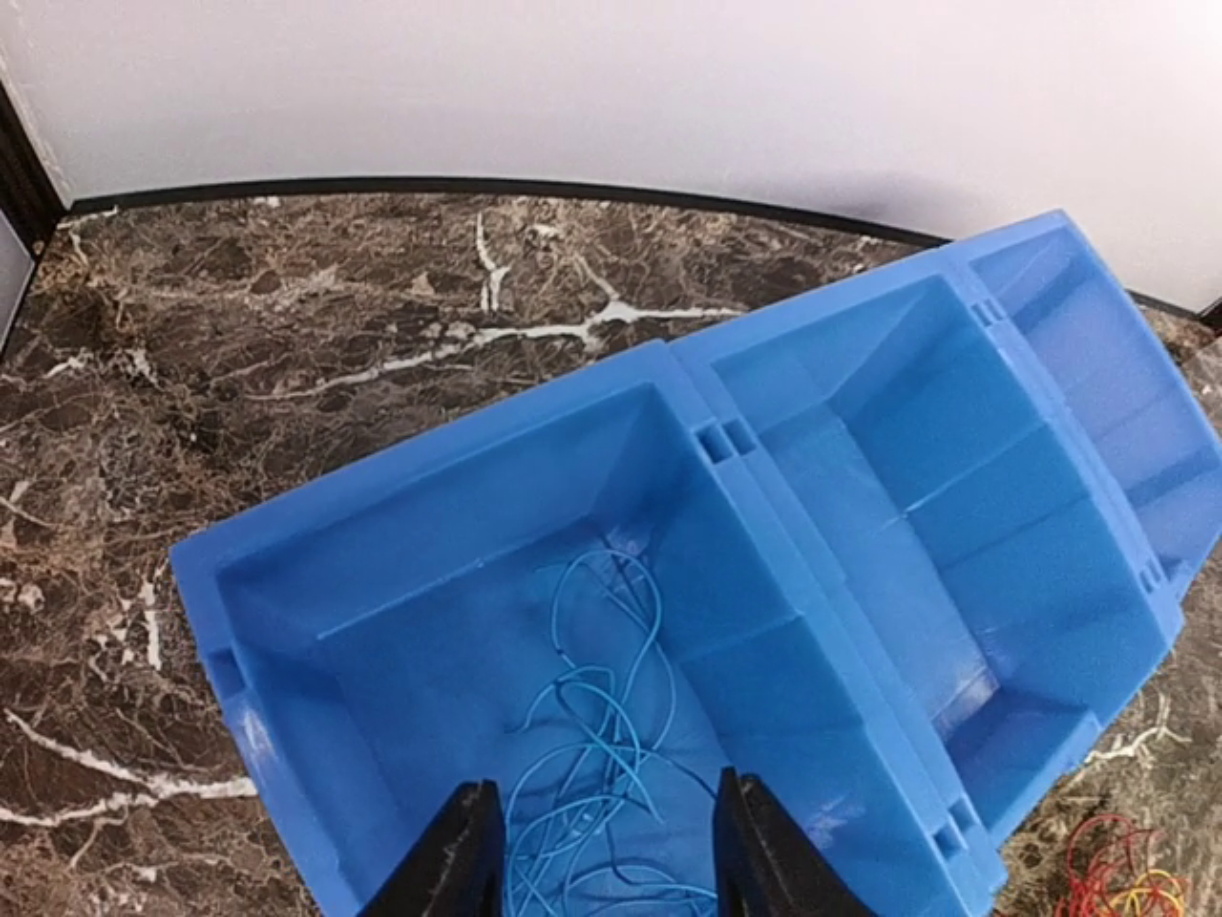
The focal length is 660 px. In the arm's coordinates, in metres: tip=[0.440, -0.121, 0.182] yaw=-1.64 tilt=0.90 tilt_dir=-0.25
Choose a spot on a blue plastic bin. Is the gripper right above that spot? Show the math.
Blue plastic bin: pixel (923, 533)
Spot straight below the gripper: (521, 781)
Error right in the picture: about 0.202 m
Error up in the picture: about 0.109 m
Picture right, in the arm's axes = (cos(yaw), sin(yaw)) = (cos(-1.64), sin(-1.64)) = (-0.069, -0.998)
Picture up, in the arm's axes = (-sin(yaw), cos(yaw)) = (0.998, -0.069)
Move = error right * picture right + error up * picture up = 0.202 * (-0.069, -0.998) + 0.109 * (0.998, -0.069) = (0.095, -0.209) m
Goal = tip + move = (0.440, -0.121) + (0.095, -0.209) = (0.535, -0.330) m
Distance to move = sqrt(0.095^2 + (-0.209)^2) = 0.230 m
Lined up (within 0.02 m)? 0.230 >= 0.02, so no
